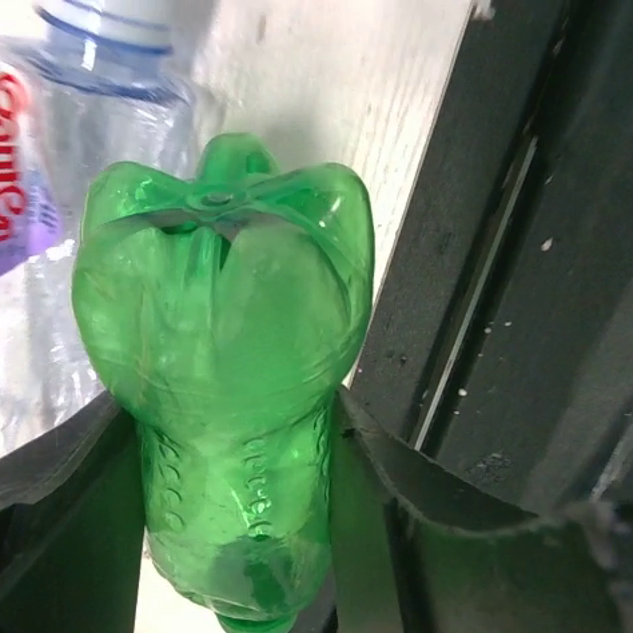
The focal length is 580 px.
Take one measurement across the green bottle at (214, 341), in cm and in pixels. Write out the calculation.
Physical size ~ 9.9 cm
Endpoints: (174, 585), (248, 136)
Apparent size = sqrt((248 - 174)**2 + (585 - 136)**2) = 455 px
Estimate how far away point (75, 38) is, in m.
0.134
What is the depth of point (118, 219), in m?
0.103
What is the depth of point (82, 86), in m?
0.140
